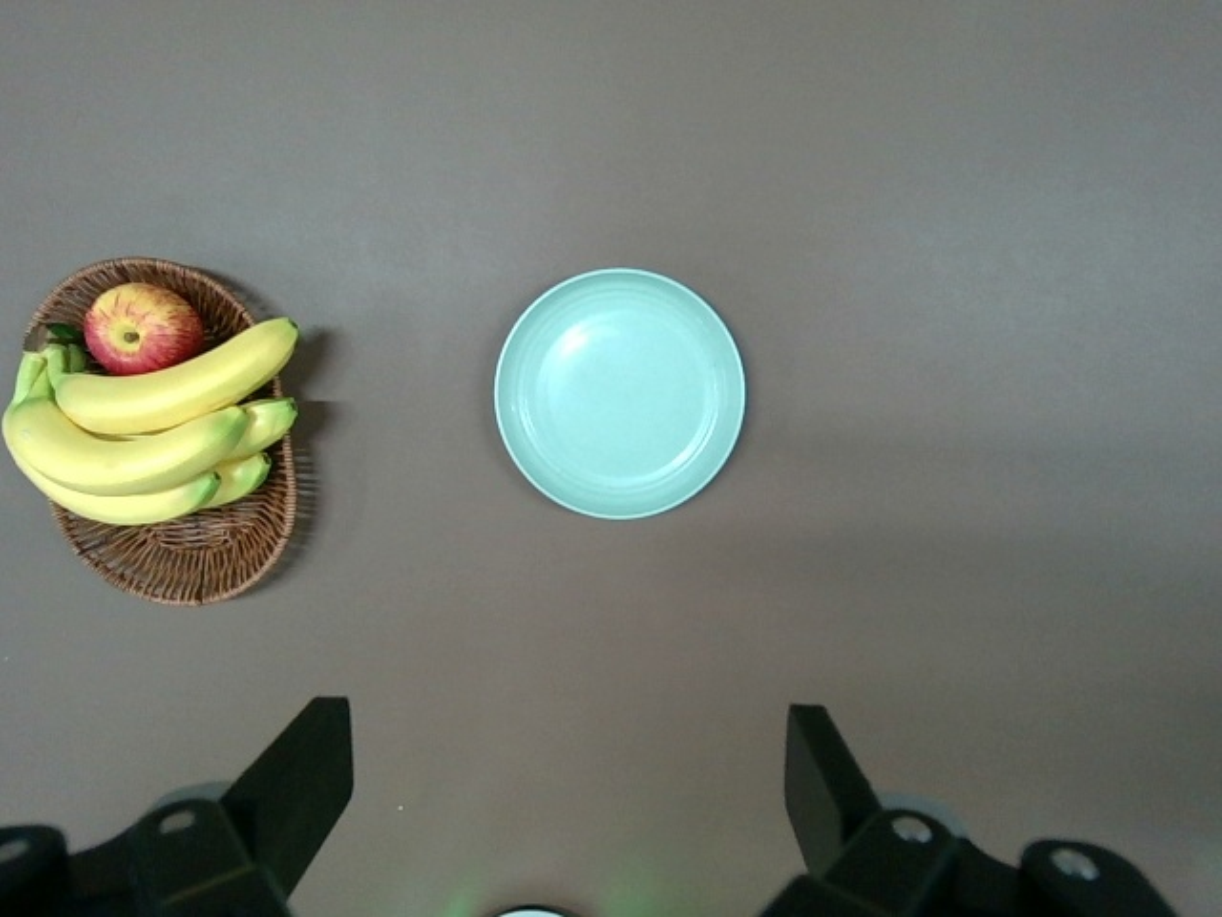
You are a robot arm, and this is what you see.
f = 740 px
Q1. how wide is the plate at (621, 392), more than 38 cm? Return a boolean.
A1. False

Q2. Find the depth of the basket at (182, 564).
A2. 61.8 cm

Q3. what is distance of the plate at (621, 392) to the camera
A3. 60.3 cm

